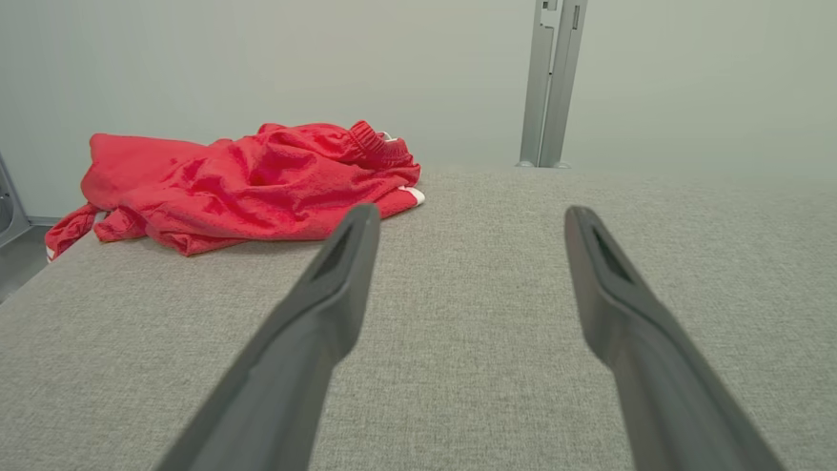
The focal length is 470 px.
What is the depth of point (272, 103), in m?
0.778
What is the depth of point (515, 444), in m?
0.215
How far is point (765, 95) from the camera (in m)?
0.744
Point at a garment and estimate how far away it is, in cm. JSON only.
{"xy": [269, 185], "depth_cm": 33.6}
